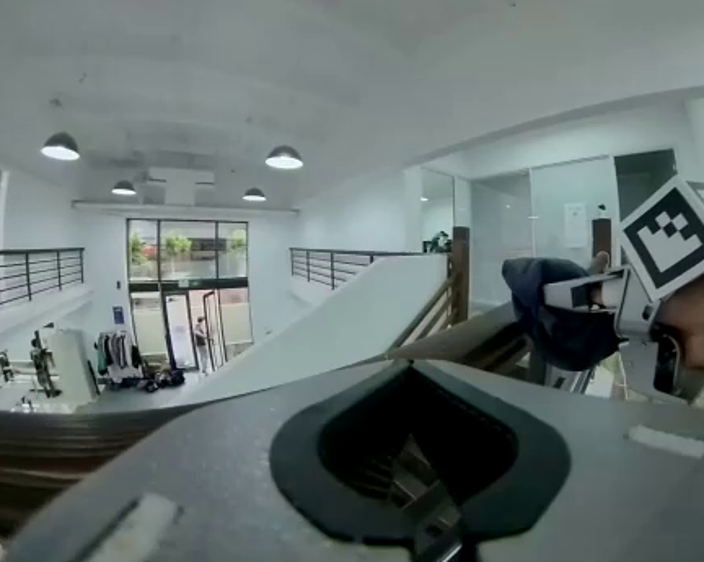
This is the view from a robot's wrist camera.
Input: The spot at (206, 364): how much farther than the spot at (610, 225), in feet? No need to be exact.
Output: 20 ft
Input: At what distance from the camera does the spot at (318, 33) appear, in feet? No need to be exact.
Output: 7 ft
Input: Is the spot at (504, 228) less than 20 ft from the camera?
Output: yes
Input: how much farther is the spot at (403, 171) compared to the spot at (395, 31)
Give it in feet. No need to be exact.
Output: 4 ft
